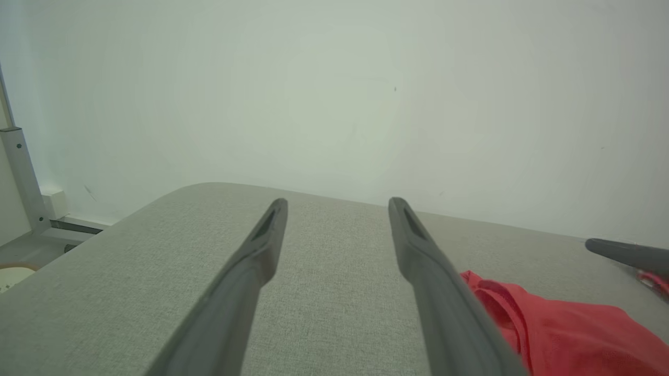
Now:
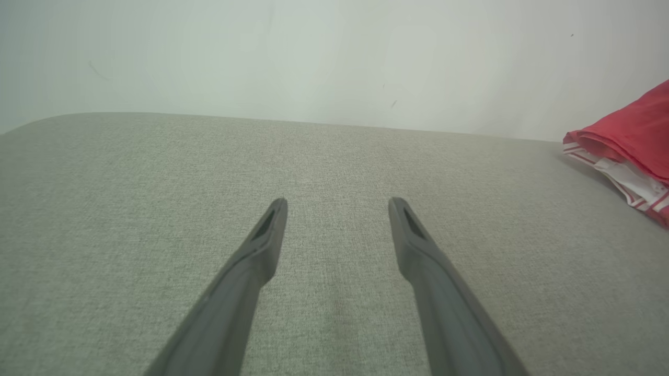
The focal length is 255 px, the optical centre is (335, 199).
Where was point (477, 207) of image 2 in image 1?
[497, 281]
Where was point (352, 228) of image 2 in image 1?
[402, 280]
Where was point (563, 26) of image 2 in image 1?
[591, 142]
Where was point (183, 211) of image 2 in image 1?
[300, 254]
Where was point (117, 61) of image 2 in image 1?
[246, 150]
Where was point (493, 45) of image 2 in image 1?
[527, 154]
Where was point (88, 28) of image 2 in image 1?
[234, 128]
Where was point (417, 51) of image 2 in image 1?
[461, 157]
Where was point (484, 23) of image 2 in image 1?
[518, 139]
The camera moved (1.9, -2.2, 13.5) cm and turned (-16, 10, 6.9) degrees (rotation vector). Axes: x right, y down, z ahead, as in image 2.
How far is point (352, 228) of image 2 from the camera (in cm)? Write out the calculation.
Match in image 1: (402, 280)
Lens distortion: small
Without the rotation = (402, 280) rotated by (16, -10, -6.9) degrees = (358, 200)
Shift in y = 200 - 228 = -28 px
Pixels from centre = 200 - 199 = 1 px
Depth = (focal length * move down - pixels from centre * move ahead) / shift = (255 * (-2.2) - 1 * 13.5) / (-28) = (-561 - 13.5) / (-28) = -574.5 / (-28) = 20.5 cm
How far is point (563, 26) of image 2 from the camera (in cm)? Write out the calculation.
Match in image 1: (591, 142)
Lens distortion: too large to triangulate
Depth by eye: about 53.8 cm
